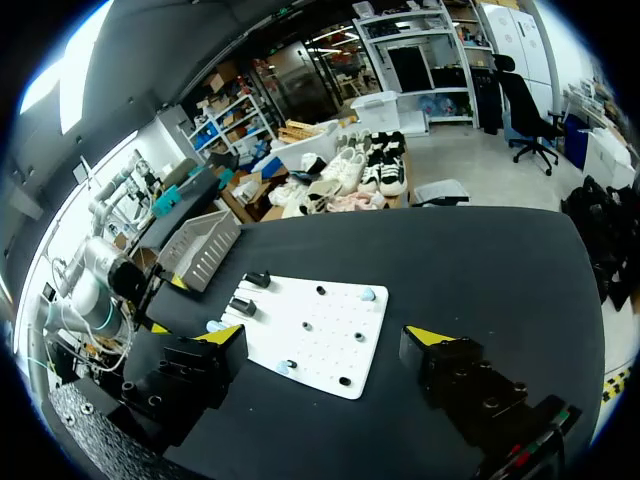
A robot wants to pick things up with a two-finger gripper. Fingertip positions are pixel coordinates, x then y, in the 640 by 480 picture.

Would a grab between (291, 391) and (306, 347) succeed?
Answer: No

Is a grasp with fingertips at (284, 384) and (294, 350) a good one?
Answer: Yes

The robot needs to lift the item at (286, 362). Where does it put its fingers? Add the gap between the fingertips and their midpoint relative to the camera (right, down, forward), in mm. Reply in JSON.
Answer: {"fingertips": [[283, 386], [293, 347]], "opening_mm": 60, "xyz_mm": [-49, 160, 257]}

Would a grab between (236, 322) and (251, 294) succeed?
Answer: Yes

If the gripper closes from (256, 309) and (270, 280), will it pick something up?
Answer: No

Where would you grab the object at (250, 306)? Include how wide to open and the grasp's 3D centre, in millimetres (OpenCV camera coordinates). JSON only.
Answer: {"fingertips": [[232, 323], [261, 298]], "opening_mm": 74, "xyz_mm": [-140, 108, 350]}

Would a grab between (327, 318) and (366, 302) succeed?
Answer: No

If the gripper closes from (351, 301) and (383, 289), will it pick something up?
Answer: Yes

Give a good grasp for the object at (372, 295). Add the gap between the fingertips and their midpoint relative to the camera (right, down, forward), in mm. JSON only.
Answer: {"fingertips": [[368, 311], [369, 283]], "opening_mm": 43, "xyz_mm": [61, 63, 282]}

